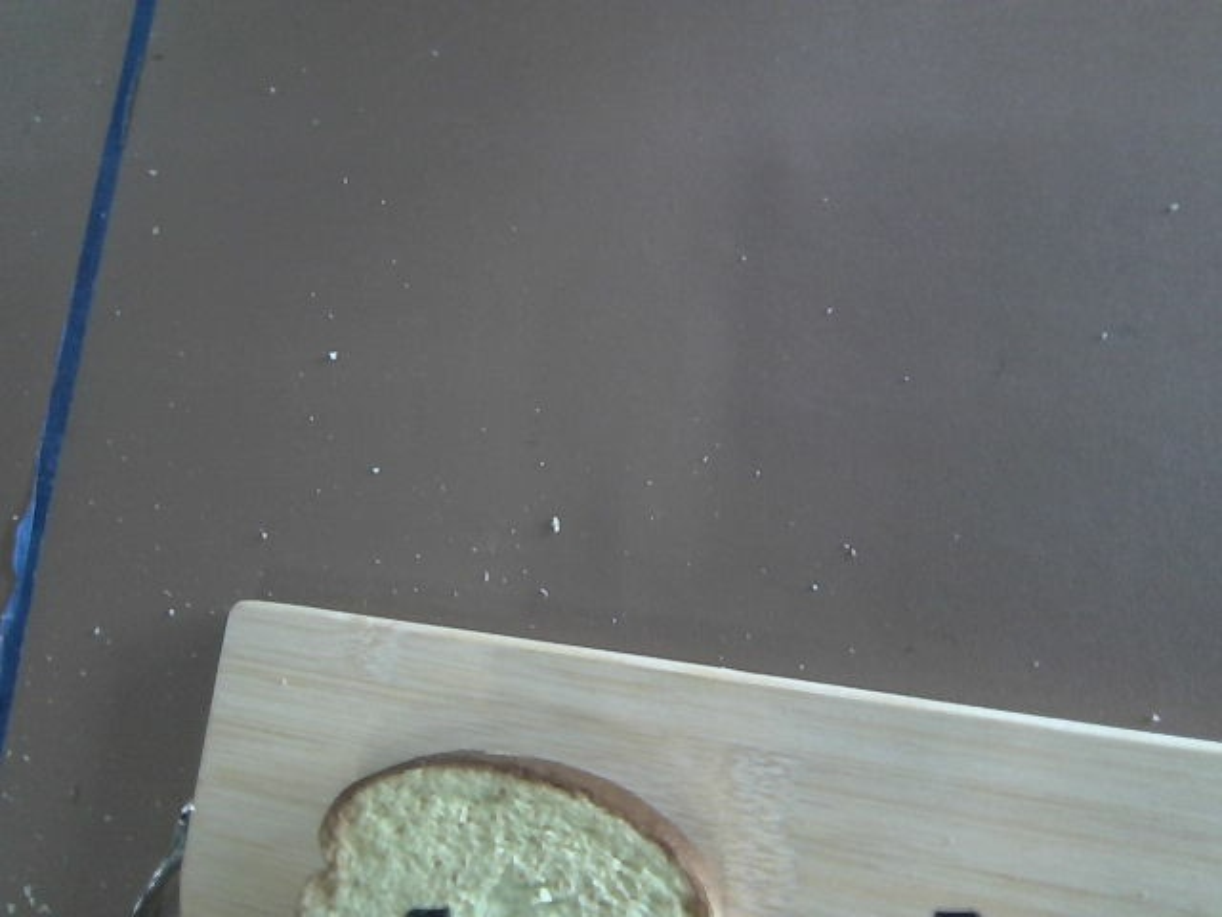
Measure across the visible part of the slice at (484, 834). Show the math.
Actual size: about 9.4 cm
Opposite edges: (319, 834), (680, 834)
Apparent size = 680 - 319 = 361 px
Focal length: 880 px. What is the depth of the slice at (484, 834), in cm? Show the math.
Distance from the camera = focal length * actual size / apparent size = 880 * 9.4 / 361 = 22.9 cm
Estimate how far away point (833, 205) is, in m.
0.258
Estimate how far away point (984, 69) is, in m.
0.253
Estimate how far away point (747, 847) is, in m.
0.221
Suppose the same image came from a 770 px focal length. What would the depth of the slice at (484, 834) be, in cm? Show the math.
Distance from the camera = focal length * actual size / apparent size = 770 * 9.4 / 361 = 20.0 cm
